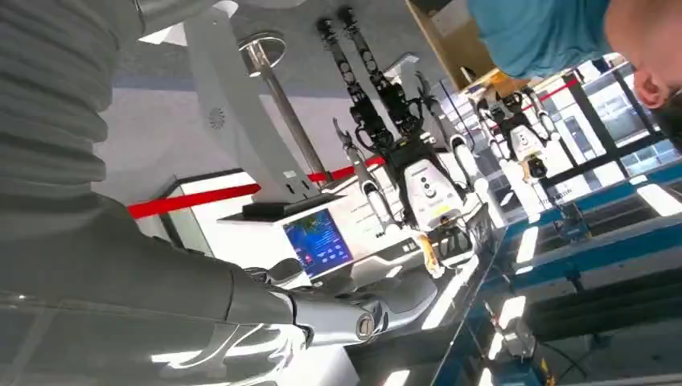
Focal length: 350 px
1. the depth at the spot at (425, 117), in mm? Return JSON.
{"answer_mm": 2167}
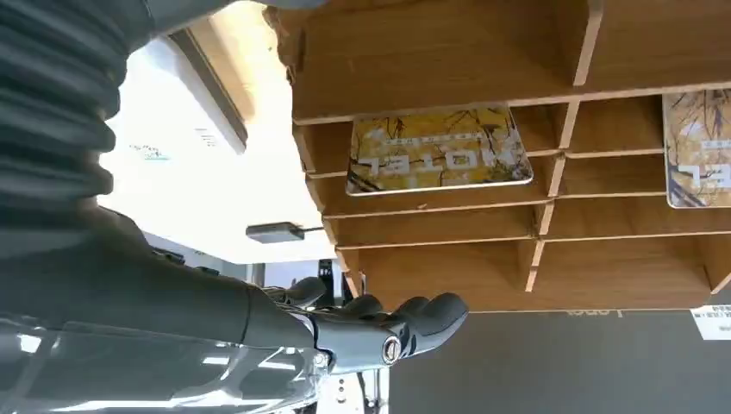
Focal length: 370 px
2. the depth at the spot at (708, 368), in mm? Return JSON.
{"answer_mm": 298}
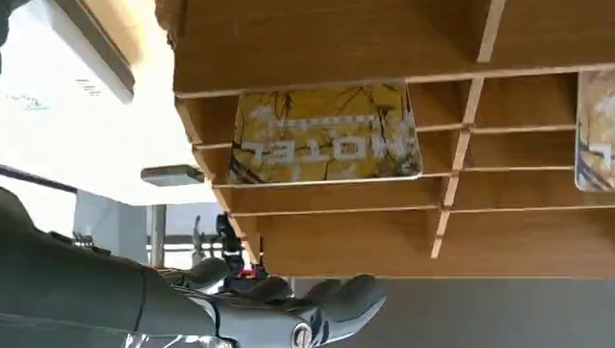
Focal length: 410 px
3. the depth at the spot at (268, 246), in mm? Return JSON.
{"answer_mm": 244}
